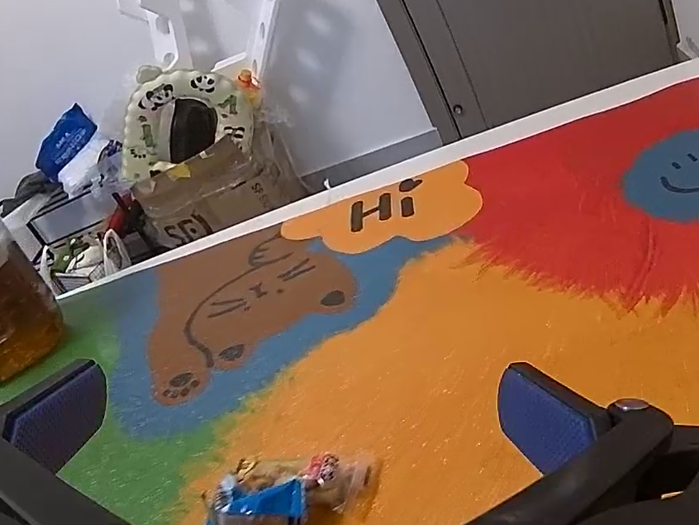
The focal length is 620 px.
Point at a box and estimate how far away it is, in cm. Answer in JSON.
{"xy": [223, 185], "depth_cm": 174.3}
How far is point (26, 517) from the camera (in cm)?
6.0
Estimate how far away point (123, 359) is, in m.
0.44
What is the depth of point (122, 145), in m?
1.76
